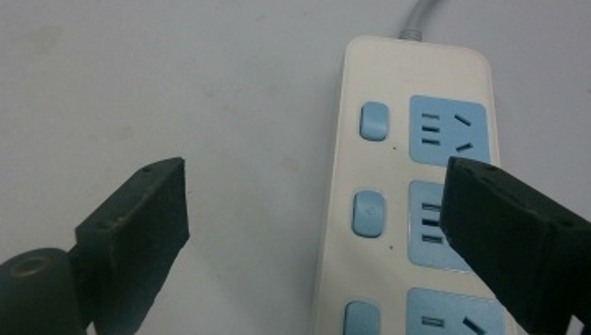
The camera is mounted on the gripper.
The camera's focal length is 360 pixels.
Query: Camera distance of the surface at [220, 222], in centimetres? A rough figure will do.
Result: I'd say 17 cm.
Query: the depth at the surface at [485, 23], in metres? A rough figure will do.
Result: Estimated at 0.22 m.
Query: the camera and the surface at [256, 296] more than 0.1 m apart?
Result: Yes.
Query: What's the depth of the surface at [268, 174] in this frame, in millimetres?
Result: Approximately 180 mm.
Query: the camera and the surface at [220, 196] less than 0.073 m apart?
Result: No.
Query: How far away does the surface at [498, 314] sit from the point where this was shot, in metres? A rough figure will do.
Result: The camera is 0.13 m from the surface at [498, 314].
